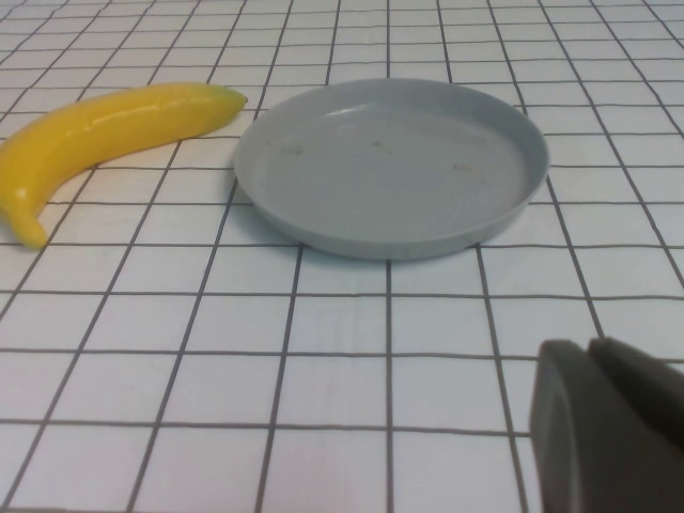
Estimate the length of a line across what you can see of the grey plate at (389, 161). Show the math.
Physical size ≈ 18.9 cm
Opposite edges: (234, 169), (547, 169)
Size in pixels = 547 - 234 = 313 px
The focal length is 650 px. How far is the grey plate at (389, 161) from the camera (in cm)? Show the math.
Depth = focal length · physical size / size in pixels = 650 · 18.9 / 313 = 39.2 cm
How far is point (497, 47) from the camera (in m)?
0.568
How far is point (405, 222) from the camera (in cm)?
37.3
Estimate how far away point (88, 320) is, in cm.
33.0
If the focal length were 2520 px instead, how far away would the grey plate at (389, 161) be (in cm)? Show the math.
Depth = focal length · physical size / size in pixels = 2520 · 18.9 / 313 = 152.2 cm
